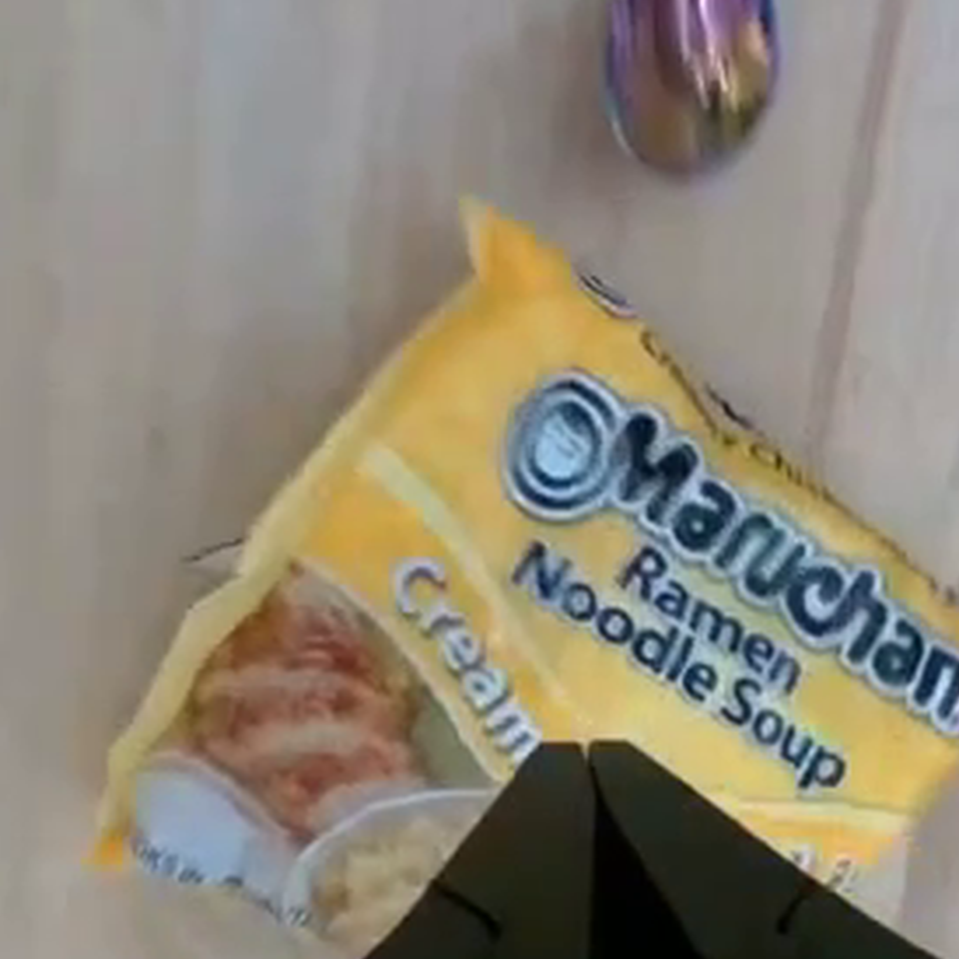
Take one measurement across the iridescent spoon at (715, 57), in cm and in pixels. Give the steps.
Physical size ≈ 2.7 cm
Opposite edges: (607, 57), (775, 57)
Size in pixels = 775 - 607 = 168 px
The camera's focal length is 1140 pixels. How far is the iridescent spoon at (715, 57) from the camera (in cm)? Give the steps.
Depth = focal length · physical size / size in pixels = 1140 · 2.7 / 168 = 18.3 cm
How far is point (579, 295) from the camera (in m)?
0.18
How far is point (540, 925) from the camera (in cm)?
6.9
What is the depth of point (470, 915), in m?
0.07
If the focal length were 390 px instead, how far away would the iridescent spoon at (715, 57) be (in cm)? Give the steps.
Depth = focal length · physical size / size in pixels = 390 · 2.7 / 168 = 6.3 cm
